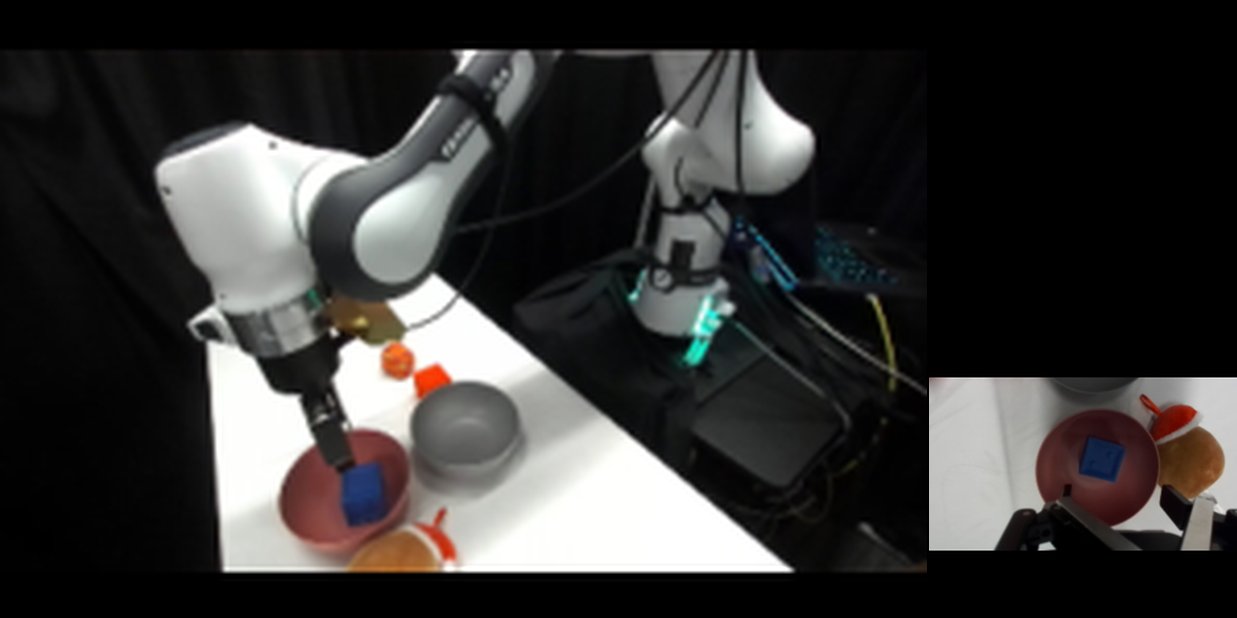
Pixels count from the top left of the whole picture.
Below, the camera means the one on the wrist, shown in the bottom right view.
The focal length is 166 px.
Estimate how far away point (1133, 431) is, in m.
0.233
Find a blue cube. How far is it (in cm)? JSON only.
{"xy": [1101, 459], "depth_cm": 25.1}
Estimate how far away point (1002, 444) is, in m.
0.269
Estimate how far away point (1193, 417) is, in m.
0.235
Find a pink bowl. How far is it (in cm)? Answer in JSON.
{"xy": [1053, 457], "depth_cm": 25.3}
